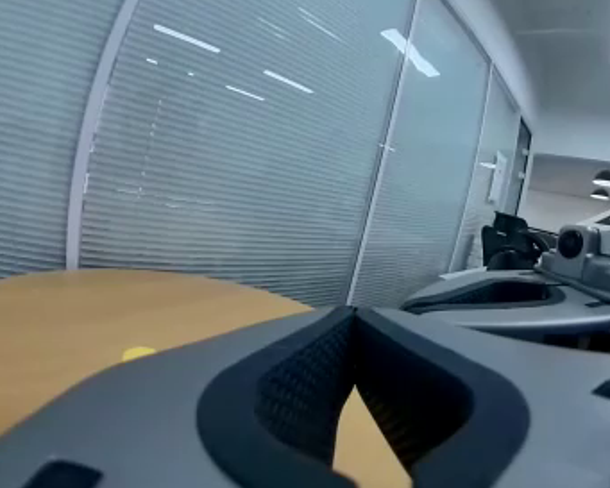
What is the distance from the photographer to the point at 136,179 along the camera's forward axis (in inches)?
27.28

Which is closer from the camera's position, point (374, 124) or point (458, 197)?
point (374, 124)

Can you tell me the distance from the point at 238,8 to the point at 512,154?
112.37 inches

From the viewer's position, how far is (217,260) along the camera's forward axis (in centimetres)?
90.7

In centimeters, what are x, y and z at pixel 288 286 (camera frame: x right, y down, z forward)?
(-6.5, 17.2, 111.1)

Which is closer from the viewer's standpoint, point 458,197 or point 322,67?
point 322,67

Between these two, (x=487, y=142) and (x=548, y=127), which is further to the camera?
(x=548, y=127)

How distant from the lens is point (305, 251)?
3.593 ft

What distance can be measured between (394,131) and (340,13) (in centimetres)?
58.3

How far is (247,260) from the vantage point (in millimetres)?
968

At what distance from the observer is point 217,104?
726mm

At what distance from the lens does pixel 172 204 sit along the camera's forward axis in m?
0.77

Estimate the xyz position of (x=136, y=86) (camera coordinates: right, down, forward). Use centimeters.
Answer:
(-46.4, -38.4, 59.6)

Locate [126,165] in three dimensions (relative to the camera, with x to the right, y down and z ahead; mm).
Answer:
(-489, -187, 664)

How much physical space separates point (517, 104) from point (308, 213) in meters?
2.63

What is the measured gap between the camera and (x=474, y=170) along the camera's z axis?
5.676 feet

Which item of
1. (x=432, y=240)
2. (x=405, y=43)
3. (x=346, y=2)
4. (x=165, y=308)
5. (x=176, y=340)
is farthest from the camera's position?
(x=432, y=240)

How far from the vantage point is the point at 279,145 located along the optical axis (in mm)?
879

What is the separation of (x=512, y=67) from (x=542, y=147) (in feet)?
4.85

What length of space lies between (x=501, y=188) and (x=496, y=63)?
4.029 feet

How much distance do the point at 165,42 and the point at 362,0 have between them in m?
0.80

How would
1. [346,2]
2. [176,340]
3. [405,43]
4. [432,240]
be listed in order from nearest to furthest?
1. [176,340]
2. [346,2]
3. [405,43]
4. [432,240]

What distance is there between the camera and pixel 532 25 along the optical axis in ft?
5.39
